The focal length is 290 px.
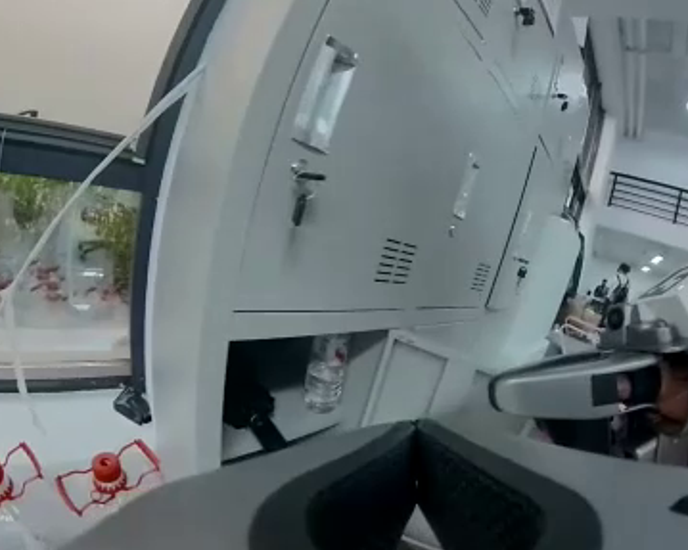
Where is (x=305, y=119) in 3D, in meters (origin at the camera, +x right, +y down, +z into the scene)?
(-0.040, -0.144, 0.257)

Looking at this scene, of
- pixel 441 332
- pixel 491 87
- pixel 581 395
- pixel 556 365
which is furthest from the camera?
pixel 441 332

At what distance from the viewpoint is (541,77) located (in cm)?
50.3

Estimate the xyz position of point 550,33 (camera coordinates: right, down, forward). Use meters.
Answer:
(0.469, -0.610, 0.472)

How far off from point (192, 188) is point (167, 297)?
178mm

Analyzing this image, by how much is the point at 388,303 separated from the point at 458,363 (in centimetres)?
14.1

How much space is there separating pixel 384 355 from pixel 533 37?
0.726m

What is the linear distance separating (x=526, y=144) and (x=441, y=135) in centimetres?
33.7

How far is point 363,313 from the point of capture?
391mm

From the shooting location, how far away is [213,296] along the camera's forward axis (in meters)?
0.261

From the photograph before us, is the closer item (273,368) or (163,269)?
(163,269)

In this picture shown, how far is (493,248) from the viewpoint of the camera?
0.587m

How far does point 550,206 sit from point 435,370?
75.8 centimetres

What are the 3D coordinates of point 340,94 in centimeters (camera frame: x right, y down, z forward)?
(-0.9, -18.0, 26.7)

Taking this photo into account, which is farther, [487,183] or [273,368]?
[273,368]

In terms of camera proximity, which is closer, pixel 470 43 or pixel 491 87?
pixel 470 43

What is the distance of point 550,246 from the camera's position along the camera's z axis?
0.837 meters

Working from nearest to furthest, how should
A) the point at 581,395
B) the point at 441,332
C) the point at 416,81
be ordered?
the point at 581,395 < the point at 416,81 < the point at 441,332

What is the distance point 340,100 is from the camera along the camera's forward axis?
0.884ft

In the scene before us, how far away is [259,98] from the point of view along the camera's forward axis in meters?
0.227

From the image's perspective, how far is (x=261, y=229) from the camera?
0.885 feet

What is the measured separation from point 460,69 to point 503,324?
28.83 inches

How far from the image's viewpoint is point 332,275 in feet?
1.108
